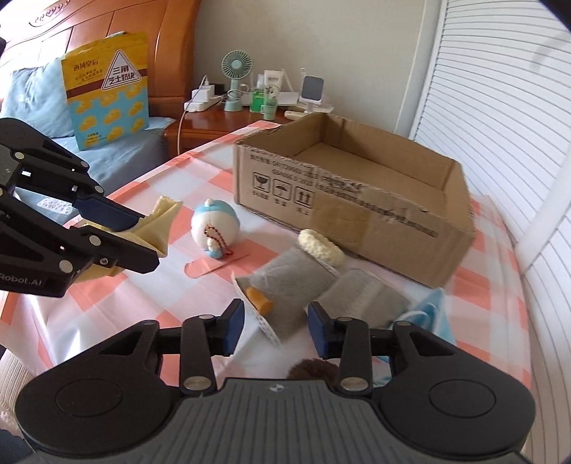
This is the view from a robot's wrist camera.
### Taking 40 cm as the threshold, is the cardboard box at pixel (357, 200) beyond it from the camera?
No

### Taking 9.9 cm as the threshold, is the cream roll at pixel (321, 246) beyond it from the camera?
Yes

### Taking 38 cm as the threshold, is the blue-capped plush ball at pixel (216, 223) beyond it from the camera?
No

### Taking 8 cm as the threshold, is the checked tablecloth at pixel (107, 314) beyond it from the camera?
Yes

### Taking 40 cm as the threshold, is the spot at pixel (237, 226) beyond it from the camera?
No

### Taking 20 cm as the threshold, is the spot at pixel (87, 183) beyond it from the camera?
No

